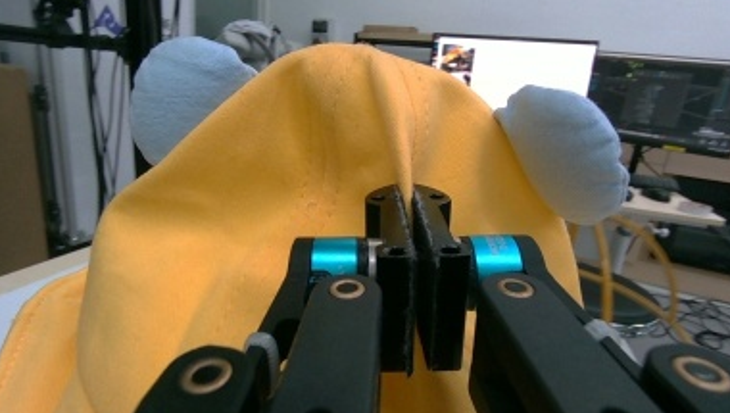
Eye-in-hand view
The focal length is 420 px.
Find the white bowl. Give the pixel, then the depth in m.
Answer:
I can't find the white bowl in this picture.
how much farther is point (705, 244) compared to point (77, 177)
Answer:
Around 0.42 meters, I think.
How far off is point (602, 106) from whoever took this picture?
Answer:
1.57 meters.
Does this frame include the orange hat?
Answer:
yes
